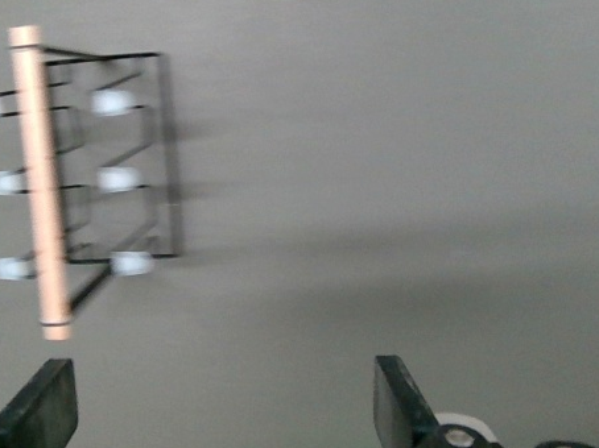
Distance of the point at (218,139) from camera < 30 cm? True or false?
false
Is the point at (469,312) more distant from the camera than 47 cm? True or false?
true
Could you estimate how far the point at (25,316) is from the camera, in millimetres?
588 mm, roughly.
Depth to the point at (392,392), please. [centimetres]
I'd estimate 13 cm.
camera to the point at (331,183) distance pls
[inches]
I'd estimate 22 in.
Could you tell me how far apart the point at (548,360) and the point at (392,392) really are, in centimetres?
About 57 cm.
